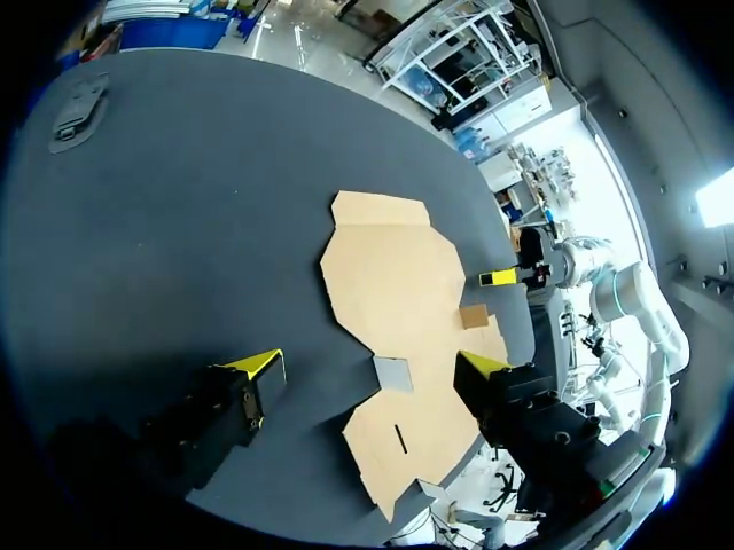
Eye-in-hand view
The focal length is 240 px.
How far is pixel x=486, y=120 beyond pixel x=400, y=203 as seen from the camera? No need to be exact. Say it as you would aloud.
two hundred sixty-six centimetres
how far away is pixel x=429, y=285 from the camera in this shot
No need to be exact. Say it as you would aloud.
thirty-two centimetres
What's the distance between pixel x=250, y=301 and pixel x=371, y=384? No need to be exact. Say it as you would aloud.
fourteen centimetres
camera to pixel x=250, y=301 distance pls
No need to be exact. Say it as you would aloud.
seventeen centimetres
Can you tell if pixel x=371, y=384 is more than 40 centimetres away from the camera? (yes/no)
no
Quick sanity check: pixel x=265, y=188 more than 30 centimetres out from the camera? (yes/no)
no
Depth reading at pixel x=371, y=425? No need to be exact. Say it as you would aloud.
twenty centimetres
